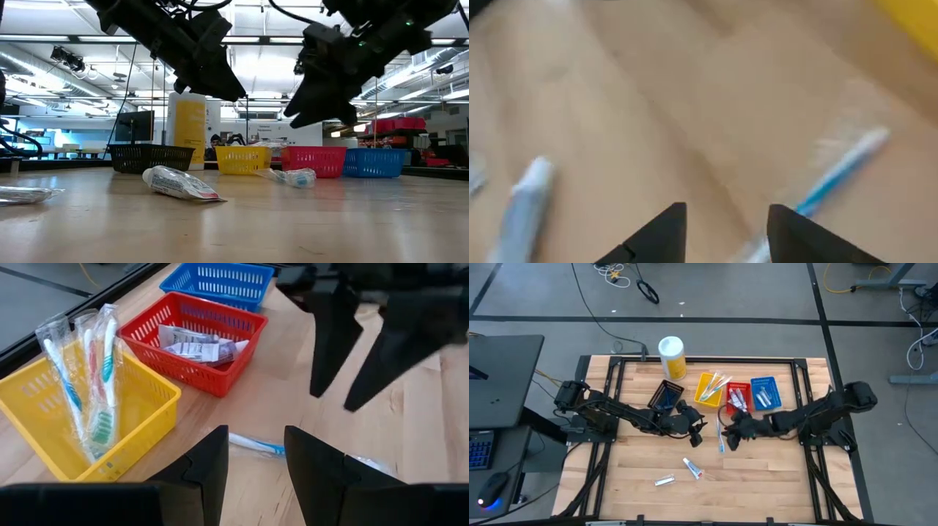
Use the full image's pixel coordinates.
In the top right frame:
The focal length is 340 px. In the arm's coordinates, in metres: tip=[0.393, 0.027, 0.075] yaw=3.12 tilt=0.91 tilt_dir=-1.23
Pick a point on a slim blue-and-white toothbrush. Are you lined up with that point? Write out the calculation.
Slim blue-and-white toothbrush: pixel (828, 185)
Where the gripper would land if lowered vertically: (788, 260)
Error right in the image ≈ 0.026 m
Error up in the image ≈ 0.036 m
Image right, in the arm's axes = (cos(yaw), sin(yaw)) = (cos(3.12), sin(3.12)) = (-1.000, 0.022)
Image up, in the arm's axes = (-sin(yaw), cos(yaw)) = (-0.022, -1.000)
Move = error right · image right + error up · image up = 0.026 · (-1.000, 0.022) + 0.036 · (-0.022, -1.000) = (-0.027, -0.035) m
Target = tip + move = (0.393, 0.027) + (-0.027, -0.035) = (0.366, -0.008) m
Length of the move = √((-0.027)² + (-0.035)²) = 0.044 m
Lined up (within 0.02 m)? 0.044 ≥ 0.02, so no
